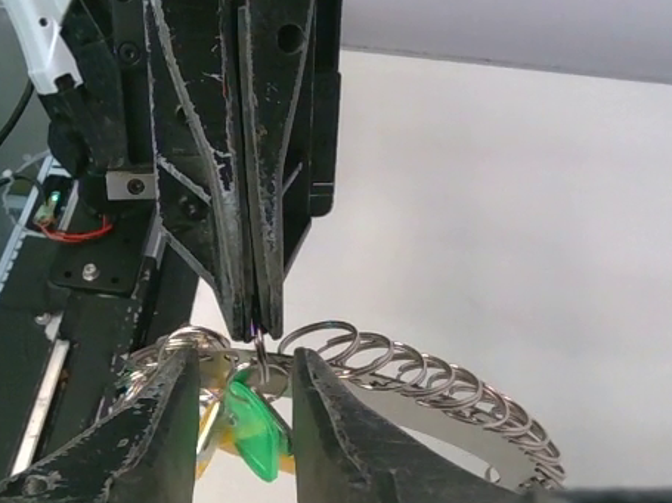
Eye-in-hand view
Query: which one is more distant pixel <251, 99> or pixel <603, 186>
Result: Pixel <603, 186>
Query: depth from camera for pixel <626, 112>
Result: Approx. 69.5cm
Query: Not the pixel distance, the real one: how far is pixel <83, 205> from pixel <551, 335>?
Result: Approx. 40.6cm
Query: Pixel <408, 96> and pixel <83, 205>: which one is nearer to the camera?
Result: Pixel <83, 205>
Query: Need depth of pixel <436, 115> from the camera.
Result: Approx. 66.4cm
